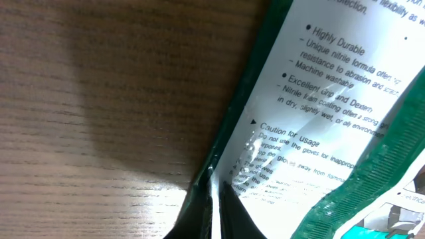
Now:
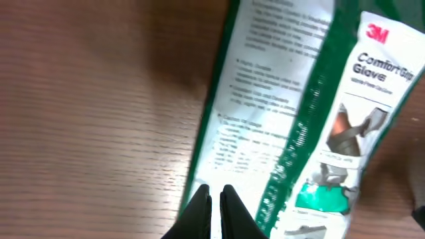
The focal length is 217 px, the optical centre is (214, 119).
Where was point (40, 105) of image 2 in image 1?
out of view
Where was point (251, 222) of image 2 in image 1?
on the gripper
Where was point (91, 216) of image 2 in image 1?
out of view
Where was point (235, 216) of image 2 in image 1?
on the gripper
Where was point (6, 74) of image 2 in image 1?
out of view
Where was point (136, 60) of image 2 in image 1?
[36, 44]
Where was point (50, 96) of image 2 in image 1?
out of view
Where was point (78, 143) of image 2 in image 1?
out of view
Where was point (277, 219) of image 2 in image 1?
out of view
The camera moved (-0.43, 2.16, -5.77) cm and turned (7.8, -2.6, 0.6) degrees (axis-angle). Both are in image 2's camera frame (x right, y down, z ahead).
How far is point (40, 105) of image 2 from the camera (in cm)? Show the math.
Same point in image 1: out of view, so can't triangulate
Depth by eye ~ 12.6 cm
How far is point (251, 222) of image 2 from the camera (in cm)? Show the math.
Same point in image 1: it moves with the camera, so can't triangulate
Depth by eye ~ 6.2 cm
